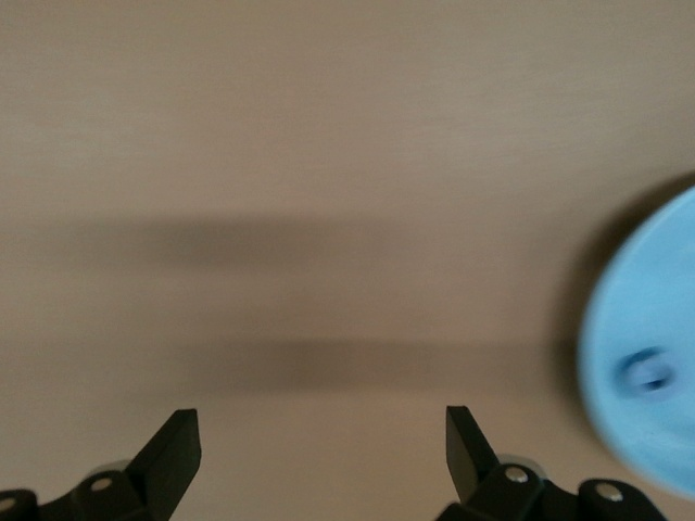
What depth would a depth sensor at the camera report for pixel column 173, row 473 (m)?
Answer:
Approximately 0.126 m.
Need depth of pixel column 303, row 337 from the camera. [m]
Answer:
0.258 m from the camera.
How far does the camera sit from pixel column 140, row 96 (m)?
Answer:
I'd estimate 0.234 m.
Hey, which is nearer the camera, pixel column 115, row 411 or pixel column 250, row 116?
Answer:
Pixel column 250, row 116, it seems.
What is the true 3D distance from pixel column 115, row 411 to pixel column 535, row 453 (m)?
Answer:
Straight line: 0.274 m.
How far into the scene is pixel column 535, row 453, counting from the camera (m)?
Answer:
That's 0.267 m.
